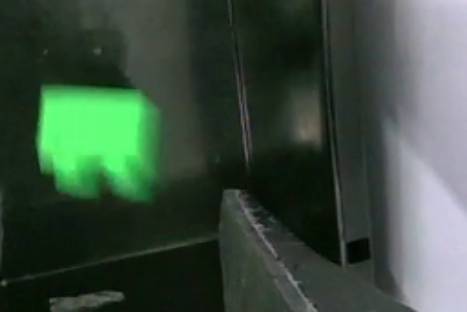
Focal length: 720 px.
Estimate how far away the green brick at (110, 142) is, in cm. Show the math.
True span: about 4.5 cm
Opposite edges: (35, 138), (159, 146)
Span in the image = sqrt((159 - 35)^2 + (146 - 138)^2) = 124 px
Distance from the camera = focal length * true span / span in the image = 720 * 4.5 / 124 = 26.1 cm
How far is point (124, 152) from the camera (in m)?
0.259
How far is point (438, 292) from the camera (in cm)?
19.7
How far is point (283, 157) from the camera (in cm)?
23.1
